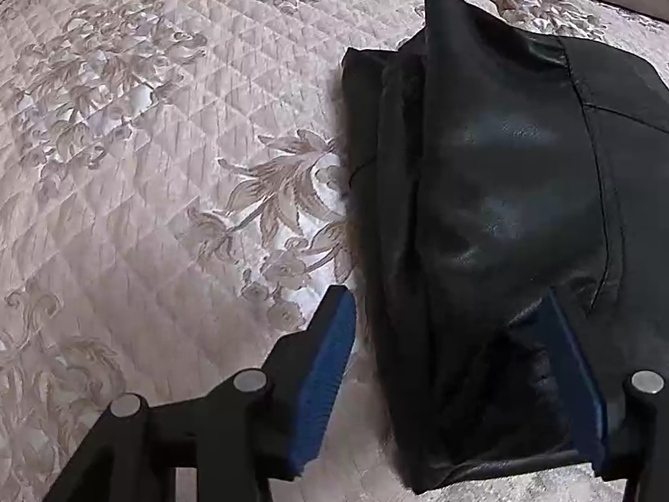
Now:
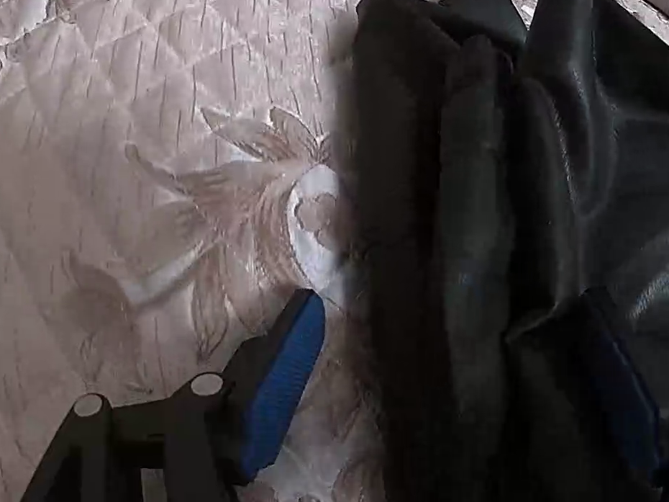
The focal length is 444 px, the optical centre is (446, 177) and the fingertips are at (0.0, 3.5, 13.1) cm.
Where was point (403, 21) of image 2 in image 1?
[368, 68]
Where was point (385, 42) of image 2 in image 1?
[360, 83]
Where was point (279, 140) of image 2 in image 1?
[303, 143]
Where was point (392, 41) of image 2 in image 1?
[366, 80]
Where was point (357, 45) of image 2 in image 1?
[344, 88]
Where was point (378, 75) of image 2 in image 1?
[357, 101]
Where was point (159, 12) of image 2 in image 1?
[223, 91]
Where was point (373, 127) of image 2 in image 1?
[357, 129]
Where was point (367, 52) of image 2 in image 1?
[351, 90]
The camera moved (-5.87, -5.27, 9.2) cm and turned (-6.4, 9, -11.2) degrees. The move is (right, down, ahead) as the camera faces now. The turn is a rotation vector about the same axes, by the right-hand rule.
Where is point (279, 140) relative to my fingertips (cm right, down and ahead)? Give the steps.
In image 1: (303, 143)
Lens distortion: small
Corrected for the turn = (303, 143) rotated by (6.4, -9, 11.2) degrees = (233, 52)
Disparity in y = 52 - 140 = -88 px
Pixels from centre = 52 - 177 = -125 px
Depth = (focal length · move down - pixels from centre · move ahead) / disparity = (444 · (-5.27) - (-125) · 9.2) / (-88) = (-2339.88 - (-1150)) / (-88) = -1189.88 / (-88) = 13.5 cm
Right of the camera ≈ -5.4 cm
Down from the camera ≈ -1.2 cm
Offset = (right, down, depth) - fingertips = (-5.4, -1.2, 13.5) - (0.0, 3.5, 13.1) = (-5.4, -4.7, 0.4) cm
If I closed now, would that point be between the fingertips? no
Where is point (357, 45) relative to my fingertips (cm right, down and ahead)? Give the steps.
In image 1: (344, 88)
Lens distortion: small
Corrected for the turn = (344, 88) rotated by (6.4, -9, 11.2) degrees = (289, 2)
Disparity in x = 289 - 357 = -68 px
Pixels from centre = 289 - 446 = -157 px
Depth = (focal length · move right - pixels from centre · move ahead) / disparity = (444 · (-5.87) - (-157) · 9.2) / (-68) = (-2606.28 - (-1444.4)) / (-68) = -1161.88 / (-68) = 17.1 cm
Right of the camera ≈ -3.6 cm
Down from the camera ≈ -5.3 cm
Offset = (right, down, depth) - fingertips = (-3.6, -5.3, 17.1) - (0.0, 3.5, 13.1) = (-3.6, -8.8, 4.0) cm
If I closed now, would that point be between the fingertips? no
